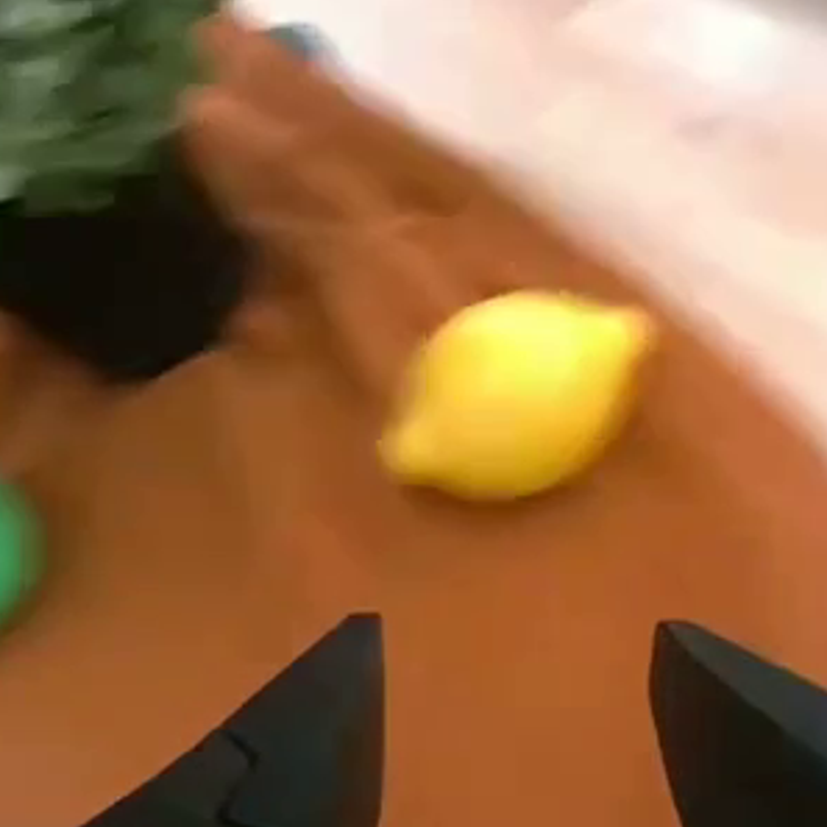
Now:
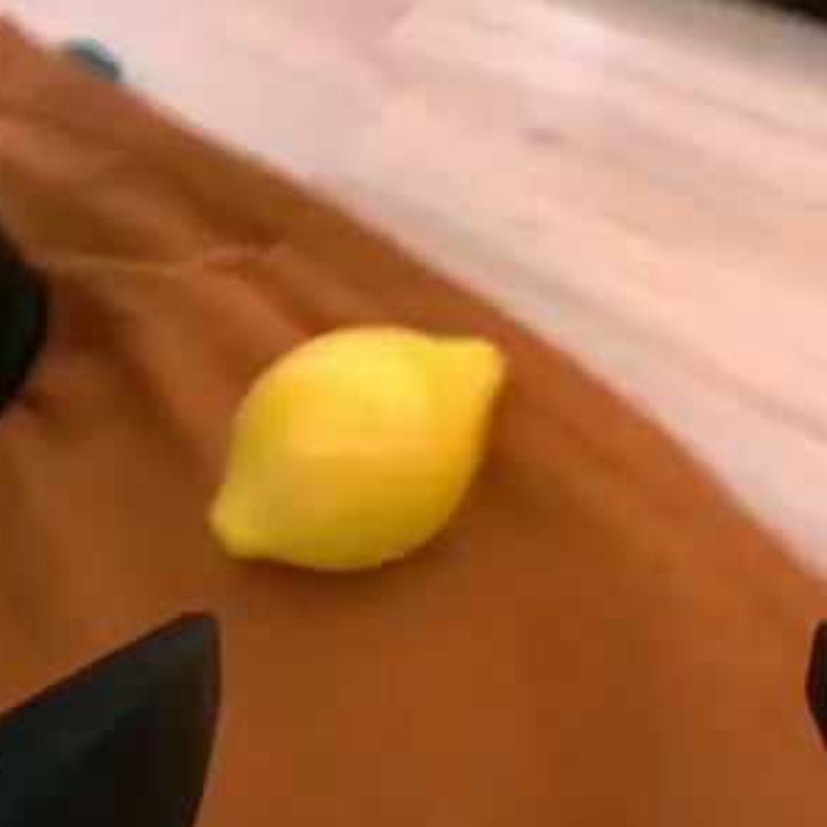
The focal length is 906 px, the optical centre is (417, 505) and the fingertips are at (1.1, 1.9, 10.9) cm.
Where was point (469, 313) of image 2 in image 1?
[621, 282]
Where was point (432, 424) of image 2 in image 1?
[581, 381]
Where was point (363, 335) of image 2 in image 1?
[526, 301]
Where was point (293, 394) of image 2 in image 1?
[462, 349]
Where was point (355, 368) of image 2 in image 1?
[517, 332]
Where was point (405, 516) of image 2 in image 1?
[551, 456]
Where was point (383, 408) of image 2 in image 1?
[539, 366]
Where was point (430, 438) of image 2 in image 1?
[578, 393]
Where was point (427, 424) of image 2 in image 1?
[576, 381]
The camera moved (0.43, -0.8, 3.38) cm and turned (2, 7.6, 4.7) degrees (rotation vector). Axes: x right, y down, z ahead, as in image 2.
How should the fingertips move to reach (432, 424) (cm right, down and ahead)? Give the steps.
In image 1: (581, 381)
Lens distortion: small
With the camera's turn undone = (581, 381) rotated by (-2, -7.6, -4.7) degrees = (450, 407)
Disparity in x = 450 - 432 = 18 px
Pixels from centre = 450 - 417 = 33 px
Depth = (focal length × move right - pixels from centre × move ahead) / disparity = (906 × 0.43 - 33 × 3.38) / 18 = (389.58 - 111.54) / 18 = 278.04 / 18 = 15.4 cm
Right of the camera = (x - centre x) × depth / focal length = (432 - 417) × 15.4 / 906 = 0.3 cm
Down from the camera = (y - centre y) × depth / focal length = (424 - 505) × 15.4 / 906 = -1.4 cm
From the fingertips = (right, down, depth) - fingertips = (0.3, -1.4, 15.4) - (1.1, 1.9, 10.9) = (-0.8, -3.3, 4.5) cm
Is that point where the fingertips would close? no
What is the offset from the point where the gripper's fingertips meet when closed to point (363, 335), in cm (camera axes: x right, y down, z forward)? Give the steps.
In image 1: (526, 301)
Lens distortion: small
With the camera's turn undone = (526, 301) rotated by (-2, -7.6, -4.7) degrees = (390, 332)
Disparity in x = 390 - 363 = 27 px
Pixels from centre = 390 - 417 = -27 px
Depth = (focal length × move right - pixels from centre × move ahead) / disparity = (906 × 0.43 - (-27) × 3.38) / 27 = (389.58 - (-91.26)) / 27 = 480.84 / 27 = 17.8 cm
Right of the camera = (x - centre x) × depth / focal length = (363 - 417) × 17.8 / 906 = -1.1 cm
Down from the camera = (y - centre y) × depth / focal length = (335 - 505) × 17.8 / 906 = -3.3 cm
From the fingertips = (right, down, depth) - fingertips = (-1.1, -3.3, 17.8) - (1.1, 1.9, 10.9) = (-2.2, -5.2, 6.9) cm
Is that point where the fingertips would close? no
